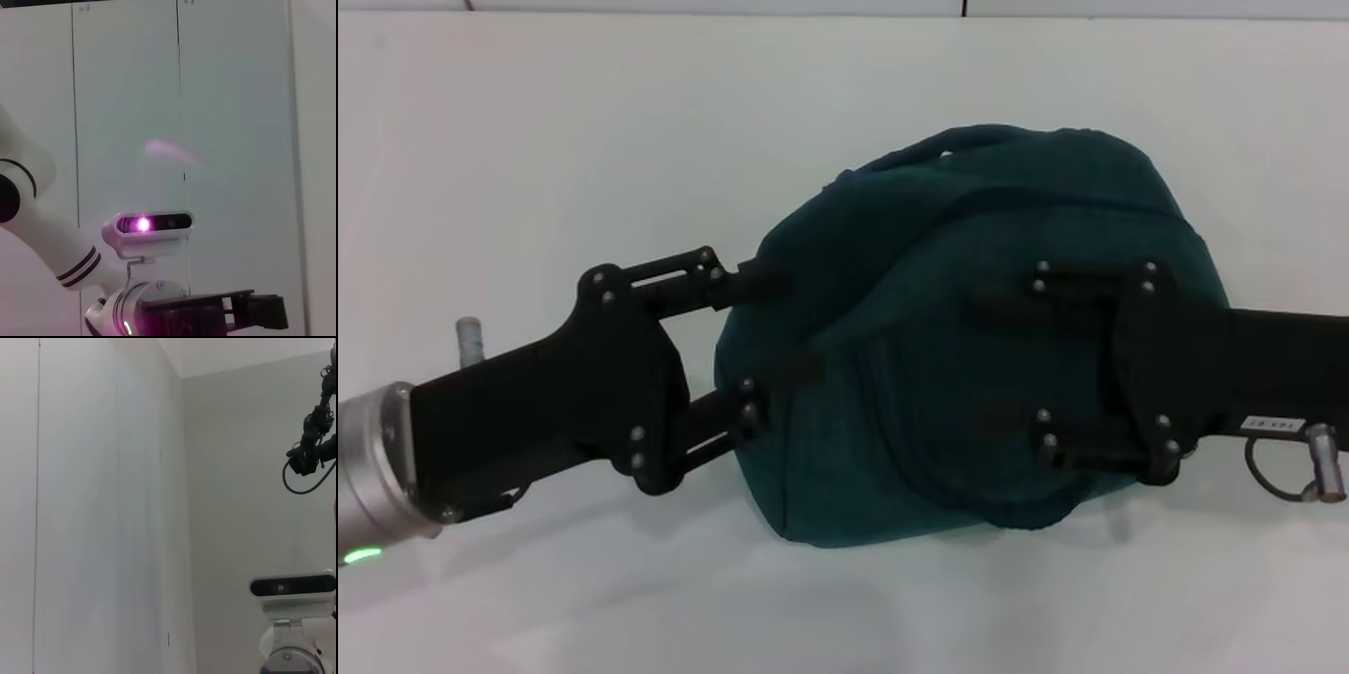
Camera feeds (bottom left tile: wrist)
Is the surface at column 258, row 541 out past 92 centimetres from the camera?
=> Yes.
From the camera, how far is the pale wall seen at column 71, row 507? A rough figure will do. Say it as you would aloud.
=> Eighty-seven centimetres.
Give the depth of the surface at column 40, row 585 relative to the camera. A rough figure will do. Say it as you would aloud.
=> Seventy-four centimetres.
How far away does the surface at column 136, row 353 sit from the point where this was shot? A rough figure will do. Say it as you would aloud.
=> One hundred thirty-five centimetres.
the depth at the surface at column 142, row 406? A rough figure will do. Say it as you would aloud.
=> One hundred thirty-seven centimetres.
